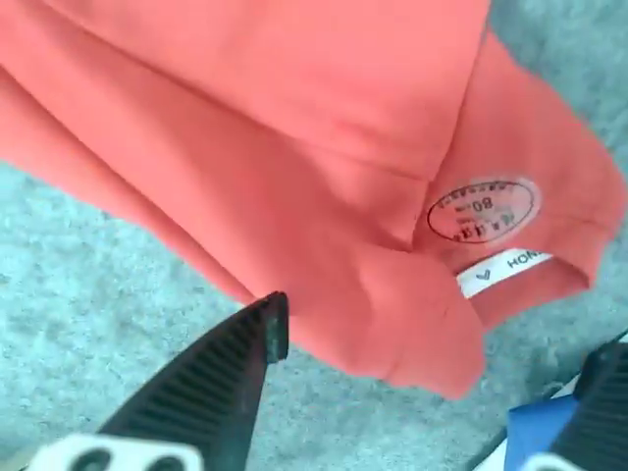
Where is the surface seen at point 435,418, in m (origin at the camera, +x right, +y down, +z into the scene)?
(0.054, 0.088, 0.213)

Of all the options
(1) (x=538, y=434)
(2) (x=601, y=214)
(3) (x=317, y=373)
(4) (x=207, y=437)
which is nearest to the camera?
(4) (x=207, y=437)

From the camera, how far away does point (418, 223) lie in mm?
154

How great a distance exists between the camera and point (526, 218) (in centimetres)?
15.1

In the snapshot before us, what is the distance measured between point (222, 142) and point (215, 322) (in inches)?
3.31

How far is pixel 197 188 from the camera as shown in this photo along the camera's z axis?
14.8cm

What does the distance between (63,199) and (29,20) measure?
6.2 centimetres

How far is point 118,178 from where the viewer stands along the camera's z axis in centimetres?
15.8

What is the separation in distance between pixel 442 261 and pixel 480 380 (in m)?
0.073

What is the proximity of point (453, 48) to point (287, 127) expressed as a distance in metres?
0.055

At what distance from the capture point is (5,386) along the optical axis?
0.221 m

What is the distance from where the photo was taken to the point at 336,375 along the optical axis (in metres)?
0.203

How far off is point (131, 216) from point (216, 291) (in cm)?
4.5

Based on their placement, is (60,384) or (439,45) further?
(60,384)

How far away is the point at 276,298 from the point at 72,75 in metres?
0.097

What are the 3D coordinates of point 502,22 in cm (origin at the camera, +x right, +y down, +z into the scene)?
(5.2, -6.2, 12.9)

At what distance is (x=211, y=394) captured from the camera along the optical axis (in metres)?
0.090

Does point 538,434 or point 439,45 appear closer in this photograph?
point 439,45

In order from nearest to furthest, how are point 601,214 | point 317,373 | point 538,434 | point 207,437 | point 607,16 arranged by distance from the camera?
point 207,437 → point 607,16 → point 601,214 → point 538,434 → point 317,373

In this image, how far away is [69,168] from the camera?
0.515ft

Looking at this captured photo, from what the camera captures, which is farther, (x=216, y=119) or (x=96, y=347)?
(x=96, y=347)

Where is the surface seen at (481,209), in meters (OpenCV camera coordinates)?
(0.053, -0.009, 0.150)

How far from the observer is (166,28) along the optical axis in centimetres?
13.5
